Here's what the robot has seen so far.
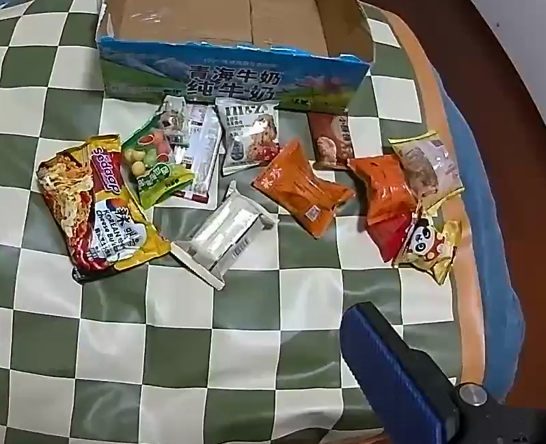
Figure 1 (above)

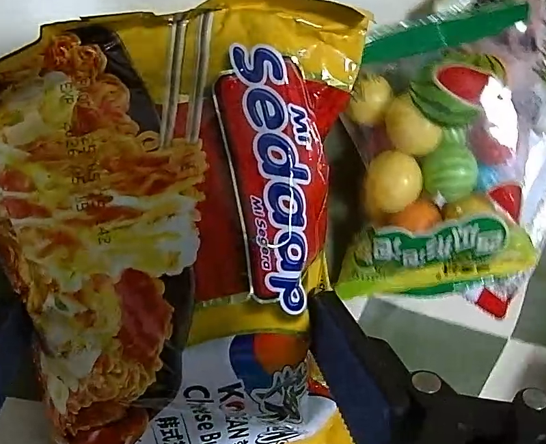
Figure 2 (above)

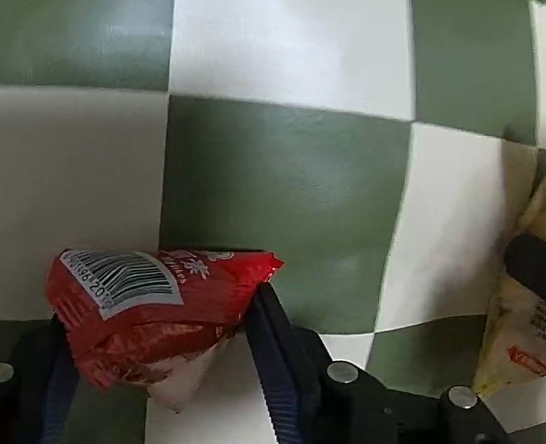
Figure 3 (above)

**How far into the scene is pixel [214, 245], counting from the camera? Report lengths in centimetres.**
Approximately 14.6 cm.

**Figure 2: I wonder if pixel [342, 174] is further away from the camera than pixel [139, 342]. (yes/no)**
Yes.

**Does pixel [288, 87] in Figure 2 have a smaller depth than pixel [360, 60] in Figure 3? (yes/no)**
Yes.

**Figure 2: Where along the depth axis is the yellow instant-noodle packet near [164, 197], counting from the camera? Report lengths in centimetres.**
Approximately 8.1 cm.

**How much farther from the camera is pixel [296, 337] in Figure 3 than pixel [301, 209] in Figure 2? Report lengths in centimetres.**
2.2 cm.

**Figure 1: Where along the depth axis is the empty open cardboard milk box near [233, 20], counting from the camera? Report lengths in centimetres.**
Approximately 58.7 cm.

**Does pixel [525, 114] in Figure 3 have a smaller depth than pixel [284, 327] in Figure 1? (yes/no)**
Yes.

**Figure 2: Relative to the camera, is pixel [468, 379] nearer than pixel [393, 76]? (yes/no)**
No.

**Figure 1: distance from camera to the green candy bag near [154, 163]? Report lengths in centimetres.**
Approximately 47.1 cm.

